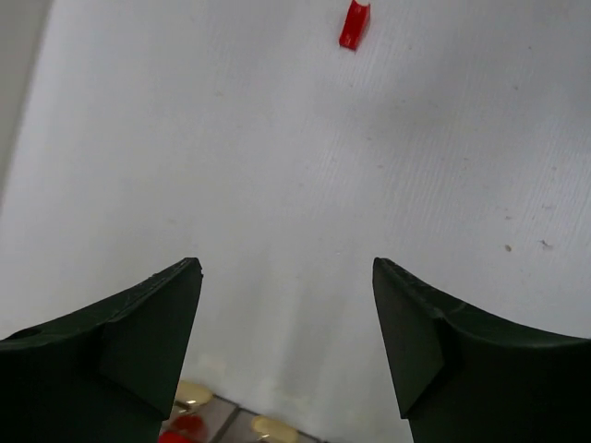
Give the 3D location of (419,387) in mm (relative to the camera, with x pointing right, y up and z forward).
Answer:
(31, -41, 91)

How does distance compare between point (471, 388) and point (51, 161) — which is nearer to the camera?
point (471, 388)

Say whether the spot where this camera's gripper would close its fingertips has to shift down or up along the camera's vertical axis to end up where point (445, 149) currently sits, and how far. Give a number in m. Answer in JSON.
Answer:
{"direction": "up", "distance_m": 0.080}

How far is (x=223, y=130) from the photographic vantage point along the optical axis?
13.28 inches

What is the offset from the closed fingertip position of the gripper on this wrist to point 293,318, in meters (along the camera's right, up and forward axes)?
(0.001, -0.066, 0.174)

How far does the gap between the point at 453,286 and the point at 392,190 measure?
0.09 meters

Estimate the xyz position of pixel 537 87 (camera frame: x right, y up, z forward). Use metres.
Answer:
(0.192, 0.112, 0.286)

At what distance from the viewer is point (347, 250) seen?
0.32 meters

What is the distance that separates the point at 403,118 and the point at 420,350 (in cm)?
25.5

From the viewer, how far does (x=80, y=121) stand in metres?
0.37

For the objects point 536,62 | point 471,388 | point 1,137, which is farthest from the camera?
point 1,137

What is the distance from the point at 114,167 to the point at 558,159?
15.66 inches

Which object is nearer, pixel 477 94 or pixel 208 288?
pixel 477 94

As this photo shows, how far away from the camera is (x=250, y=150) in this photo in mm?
332

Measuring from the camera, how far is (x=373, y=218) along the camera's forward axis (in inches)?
12.22

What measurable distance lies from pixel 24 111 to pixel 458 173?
433mm

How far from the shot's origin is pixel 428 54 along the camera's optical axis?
302mm

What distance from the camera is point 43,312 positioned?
0.38 meters

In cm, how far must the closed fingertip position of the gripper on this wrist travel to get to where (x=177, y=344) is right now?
5.0

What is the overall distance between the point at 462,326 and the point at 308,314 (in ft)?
0.83

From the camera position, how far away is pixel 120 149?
1.175 feet

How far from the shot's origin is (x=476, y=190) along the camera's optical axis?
0.29m

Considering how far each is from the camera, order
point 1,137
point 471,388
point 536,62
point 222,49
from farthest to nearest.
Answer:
point 1,137
point 222,49
point 536,62
point 471,388

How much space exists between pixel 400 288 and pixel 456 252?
0.22m

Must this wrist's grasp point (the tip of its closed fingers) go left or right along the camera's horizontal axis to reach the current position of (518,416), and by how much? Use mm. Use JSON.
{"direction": "right", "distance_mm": 40}

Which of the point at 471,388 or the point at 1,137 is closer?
the point at 471,388

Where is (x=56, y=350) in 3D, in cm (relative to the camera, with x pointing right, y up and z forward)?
(-4.3, -2.2, 6.3)
